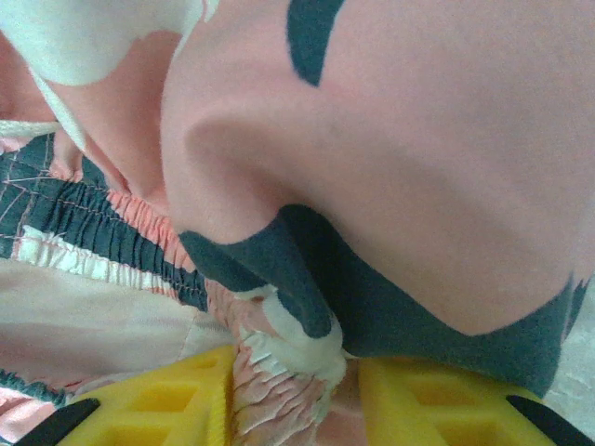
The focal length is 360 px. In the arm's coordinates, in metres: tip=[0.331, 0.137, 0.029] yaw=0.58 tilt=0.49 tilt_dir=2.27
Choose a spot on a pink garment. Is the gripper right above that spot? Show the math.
Pink garment: pixel (390, 139)
Going straight down, the gripper lands at: (302, 360)
Offset right in the picture ≈ 0.016 m
Offset up in the picture ≈ 0.045 m
Picture right, in the arm's axes = (cos(yaw), sin(yaw)) = (cos(0.58), sin(0.58)) = (0.836, 0.548)
Picture up, in the arm's axes = (-sin(yaw), cos(yaw)) = (-0.548, 0.836)
Move = offset right × picture right + offset up × picture up = 0.016 × (0.836, 0.548) + 0.045 × (-0.548, 0.836) = (-0.011, 0.046) m
Goal = tip + move = (0.331, 0.137) + (-0.011, 0.046) = (0.320, 0.183) m
Distance to move = √((-0.011)² + 0.046²) = 0.047 m
Lined up (within 0.02 m)? 0.047 ≥ 0.02, so no
